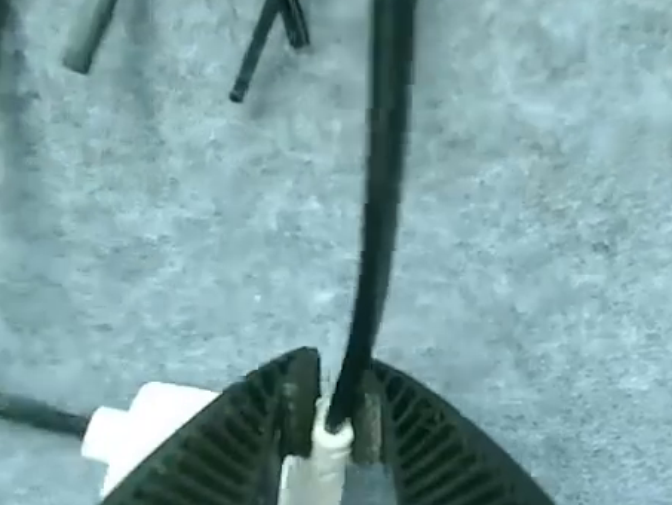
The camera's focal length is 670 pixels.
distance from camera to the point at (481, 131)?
0.137 m

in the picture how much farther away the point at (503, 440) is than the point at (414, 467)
0.064 m

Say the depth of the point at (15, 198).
0.154 m

